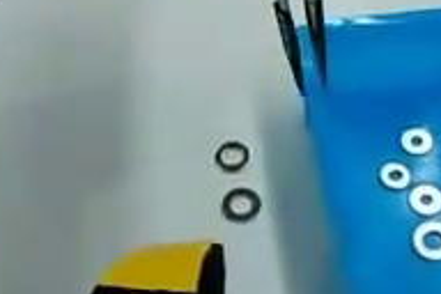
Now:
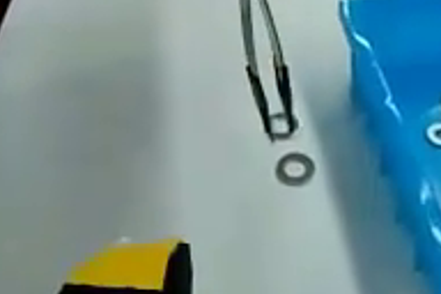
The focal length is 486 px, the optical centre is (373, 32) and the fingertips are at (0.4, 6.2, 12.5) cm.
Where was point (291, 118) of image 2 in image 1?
[243, 149]
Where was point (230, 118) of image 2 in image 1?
[185, 145]
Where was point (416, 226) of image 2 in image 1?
[358, 276]
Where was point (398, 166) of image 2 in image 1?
[346, 210]
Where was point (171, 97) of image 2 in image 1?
[133, 118]
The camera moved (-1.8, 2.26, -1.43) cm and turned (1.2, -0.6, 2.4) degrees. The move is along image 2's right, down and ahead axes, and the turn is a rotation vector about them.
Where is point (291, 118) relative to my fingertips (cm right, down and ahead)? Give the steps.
In image 1: (243, 149)
Lens distortion: too large to triangulate
Depth: about 20.4 cm
Right of the camera = (x - centre x) * depth / focal length = (291 - 373) * 20.4 / 486 = -3.4 cm
Down from the camera = (y - centre y) * depth / focal length = (118 - 32) * 20.4 / 486 = 3.6 cm
Offset = (right, down, depth) - fingertips = (-3.4, 3.6, 20.4) - (0.4, 6.2, 12.5) = (-3.8, -2.6, 7.9) cm
Would closing now pinch that exact spot? no
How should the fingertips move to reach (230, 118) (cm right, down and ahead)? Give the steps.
In image 1: (185, 145)
Lens distortion: too large to triangulate
Depth: about 25.8 cm
Right of the camera: about -7.9 cm
Down from the camera: about 4.7 cm
Offset = (right, down, depth) - fingertips = (-7.9, 4.7, 25.8) - (0.4, 6.2, 12.5) = (-8.3, -1.5, 13.3) cm
Would closing now pinch that exact spot? no
